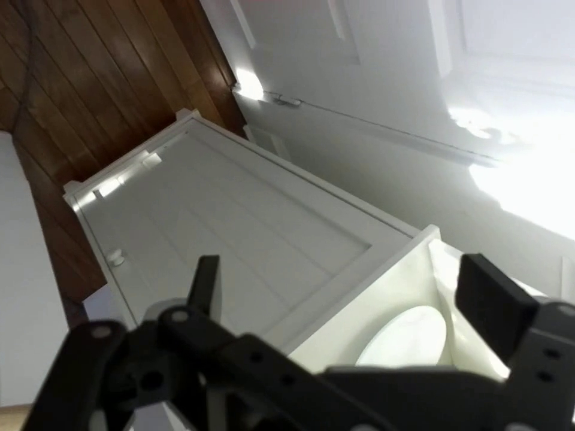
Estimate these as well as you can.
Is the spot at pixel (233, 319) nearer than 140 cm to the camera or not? yes
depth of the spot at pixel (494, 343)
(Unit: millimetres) 140
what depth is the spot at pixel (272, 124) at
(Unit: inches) 46.6
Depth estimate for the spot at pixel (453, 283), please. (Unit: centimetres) 55.2
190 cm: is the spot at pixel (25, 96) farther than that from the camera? no
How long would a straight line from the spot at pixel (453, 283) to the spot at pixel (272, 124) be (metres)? 0.751
